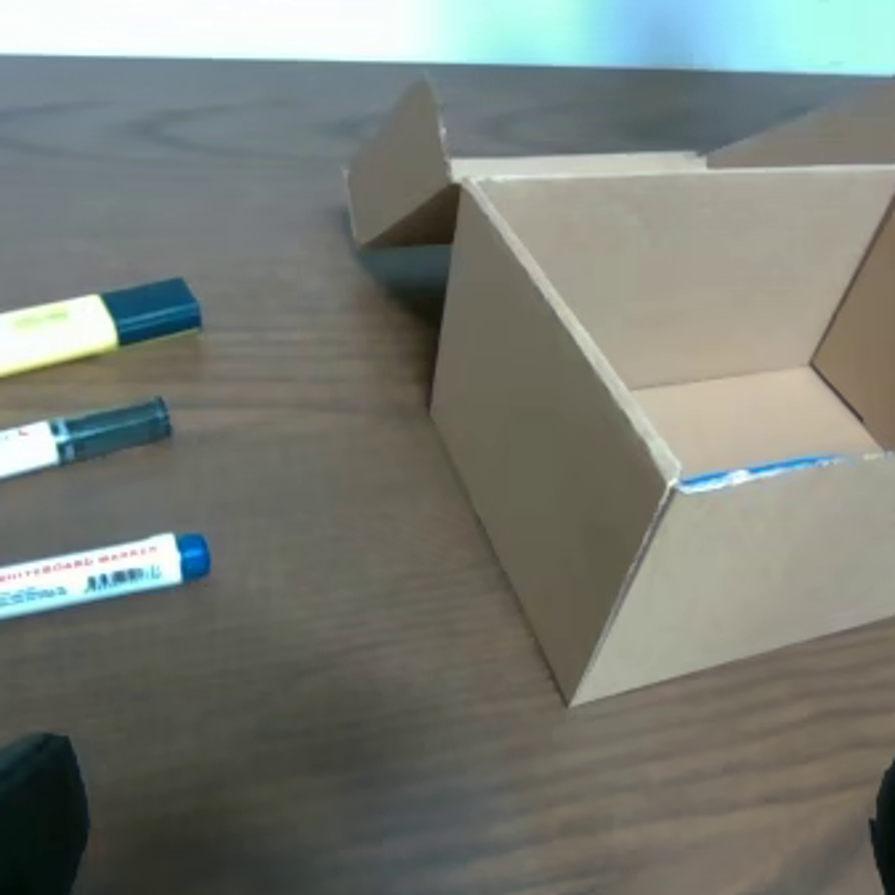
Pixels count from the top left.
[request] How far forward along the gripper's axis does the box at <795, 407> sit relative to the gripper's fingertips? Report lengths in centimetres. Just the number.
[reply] 28.3
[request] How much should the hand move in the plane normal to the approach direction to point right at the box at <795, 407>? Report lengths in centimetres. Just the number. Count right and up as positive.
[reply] [+14.1, -6.6]
